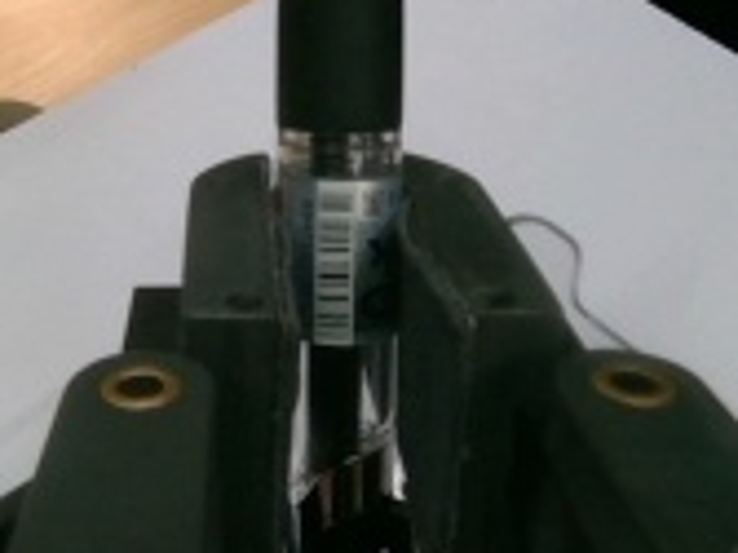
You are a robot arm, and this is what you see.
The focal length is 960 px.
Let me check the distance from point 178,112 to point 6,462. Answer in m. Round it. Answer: Around 0.14 metres.
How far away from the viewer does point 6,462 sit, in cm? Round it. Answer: Around 25 centimetres.
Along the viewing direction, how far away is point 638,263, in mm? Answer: Around 335 millimetres.
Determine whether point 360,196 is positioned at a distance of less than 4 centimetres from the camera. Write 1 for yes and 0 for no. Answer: 0
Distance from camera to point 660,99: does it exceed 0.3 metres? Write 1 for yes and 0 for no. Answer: 1
